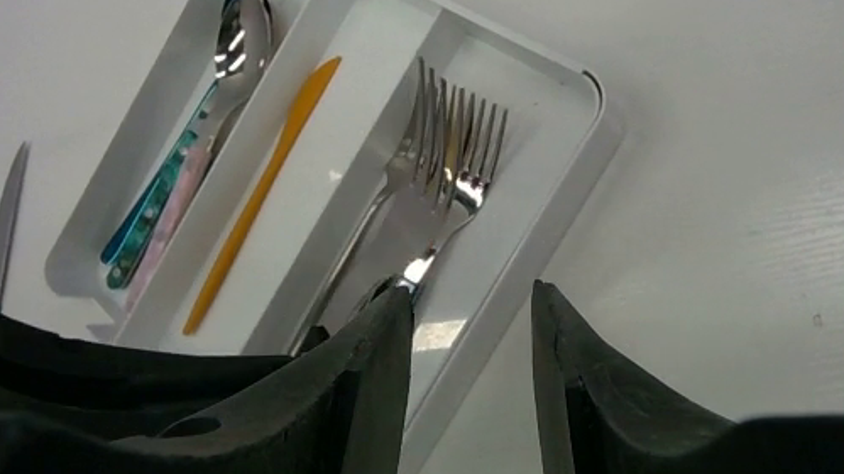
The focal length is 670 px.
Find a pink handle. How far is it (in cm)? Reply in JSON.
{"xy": [195, 165], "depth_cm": 39.6}
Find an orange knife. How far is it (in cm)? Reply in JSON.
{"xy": [318, 80], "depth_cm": 39.3}
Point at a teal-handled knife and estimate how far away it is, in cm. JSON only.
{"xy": [14, 185], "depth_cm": 48.5}
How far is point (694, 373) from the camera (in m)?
0.297
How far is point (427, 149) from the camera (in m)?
0.354
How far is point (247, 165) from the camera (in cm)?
39.3
